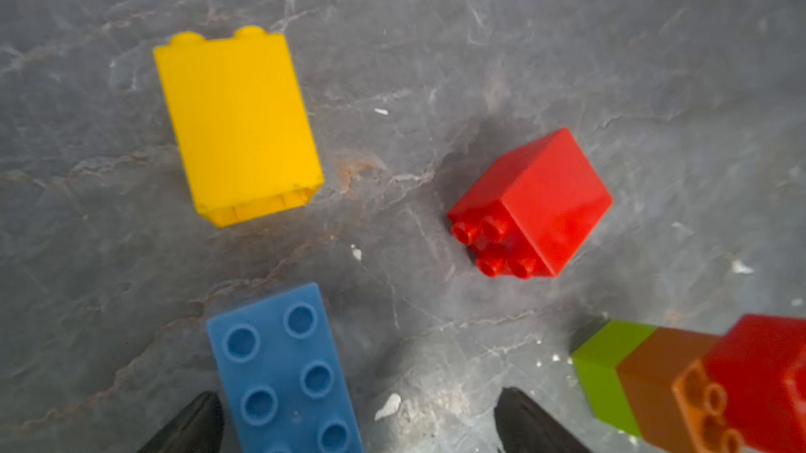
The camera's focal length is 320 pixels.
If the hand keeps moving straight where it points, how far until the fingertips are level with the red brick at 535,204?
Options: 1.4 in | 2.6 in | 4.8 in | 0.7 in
1.4 in
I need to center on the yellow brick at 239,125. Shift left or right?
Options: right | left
left
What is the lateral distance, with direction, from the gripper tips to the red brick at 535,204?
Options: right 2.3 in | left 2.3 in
right 2.3 in
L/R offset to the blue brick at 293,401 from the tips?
left 0.6 in
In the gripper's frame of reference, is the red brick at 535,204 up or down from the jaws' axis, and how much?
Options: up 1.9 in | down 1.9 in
up 1.9 in
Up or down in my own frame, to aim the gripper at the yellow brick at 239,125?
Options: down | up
up
